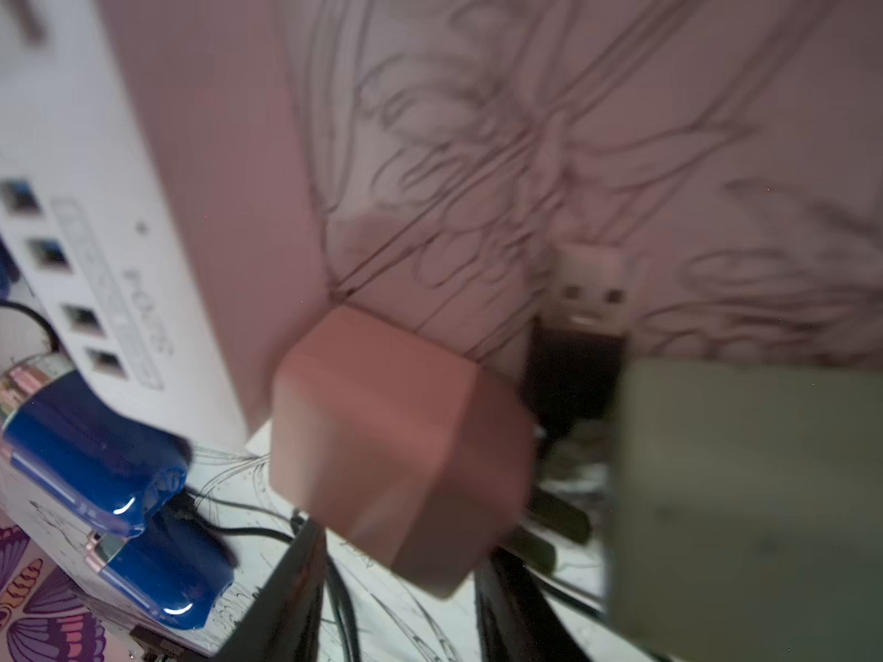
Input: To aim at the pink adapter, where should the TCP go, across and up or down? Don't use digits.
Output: Left by zero centimetres and up by four centimetres
